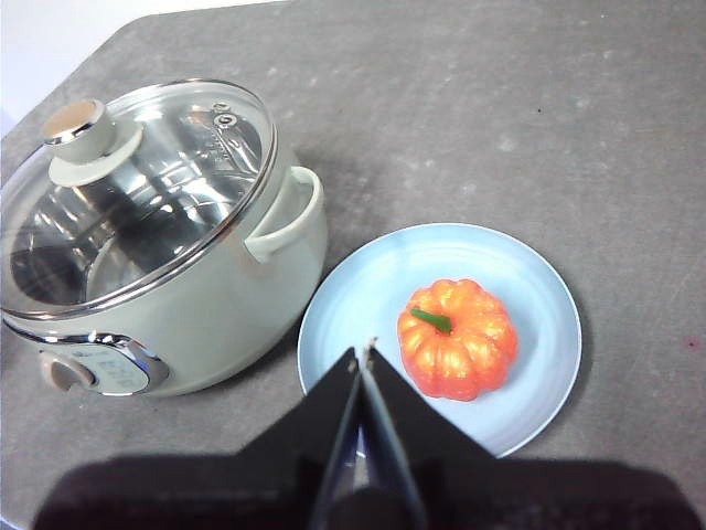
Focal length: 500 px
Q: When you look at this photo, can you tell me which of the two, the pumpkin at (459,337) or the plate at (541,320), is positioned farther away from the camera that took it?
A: plate
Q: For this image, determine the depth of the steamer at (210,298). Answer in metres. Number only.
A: 0.322
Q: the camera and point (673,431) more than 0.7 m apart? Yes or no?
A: no
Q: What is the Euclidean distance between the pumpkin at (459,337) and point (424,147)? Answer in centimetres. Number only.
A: 26.3
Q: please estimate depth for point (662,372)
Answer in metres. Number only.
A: 0.322
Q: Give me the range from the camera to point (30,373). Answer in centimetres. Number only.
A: 46.3
